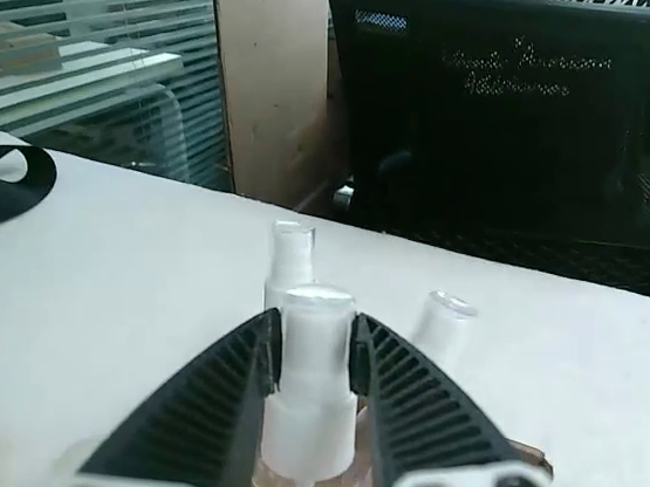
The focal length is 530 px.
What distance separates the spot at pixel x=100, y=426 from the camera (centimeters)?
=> It's 32.0cm away.
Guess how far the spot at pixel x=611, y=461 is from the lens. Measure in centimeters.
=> The spot at pixel x=611, y=461 sits about 29.5cm away.
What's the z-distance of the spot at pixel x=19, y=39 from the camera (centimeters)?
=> The spot at pixel x=19, y=39 sits about 83.4cm away.
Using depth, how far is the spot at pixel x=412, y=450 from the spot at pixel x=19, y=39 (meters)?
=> My estimate is 0.959m.
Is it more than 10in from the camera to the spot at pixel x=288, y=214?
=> yes
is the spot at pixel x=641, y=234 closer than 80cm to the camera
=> yes
